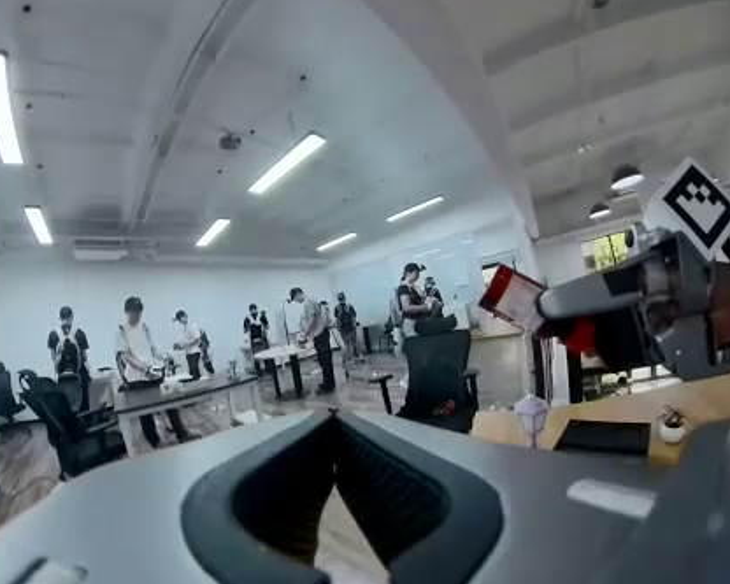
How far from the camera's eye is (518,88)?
3077 mm

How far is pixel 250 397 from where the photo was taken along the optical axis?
163.23 inches

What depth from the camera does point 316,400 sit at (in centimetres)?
368.7

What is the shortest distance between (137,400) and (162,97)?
2909 mm

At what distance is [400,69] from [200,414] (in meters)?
5.437

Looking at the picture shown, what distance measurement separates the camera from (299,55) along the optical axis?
2.103 metres

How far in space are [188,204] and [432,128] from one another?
4526mm

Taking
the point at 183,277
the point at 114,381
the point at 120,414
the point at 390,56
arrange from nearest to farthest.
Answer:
1. the point at 120,414
2. the point at 390,56
3. the point at 114,381
4. the point at 183,277

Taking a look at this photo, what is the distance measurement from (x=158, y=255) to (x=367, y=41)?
5.208 meters

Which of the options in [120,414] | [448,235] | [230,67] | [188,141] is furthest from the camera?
[448,235]

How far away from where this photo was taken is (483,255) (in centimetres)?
563.2

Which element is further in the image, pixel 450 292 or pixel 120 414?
pixel 450 292

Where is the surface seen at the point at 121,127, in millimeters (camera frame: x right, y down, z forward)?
(-2654, -1853, 1938)

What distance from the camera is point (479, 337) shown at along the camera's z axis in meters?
2.301

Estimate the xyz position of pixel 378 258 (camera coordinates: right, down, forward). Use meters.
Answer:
(0.318, -0.796, 6.294)

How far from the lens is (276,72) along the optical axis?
2252 mm

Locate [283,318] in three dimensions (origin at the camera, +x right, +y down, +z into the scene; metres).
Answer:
(-2.106, 0.691, 6.628)

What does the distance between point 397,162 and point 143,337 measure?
487.5cm

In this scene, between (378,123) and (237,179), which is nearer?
(378,123)

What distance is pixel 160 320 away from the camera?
14.609 ft

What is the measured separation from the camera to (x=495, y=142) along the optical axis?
1743mm

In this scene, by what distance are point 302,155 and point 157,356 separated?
276.3 cm

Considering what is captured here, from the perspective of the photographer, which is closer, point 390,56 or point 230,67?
point 230,67
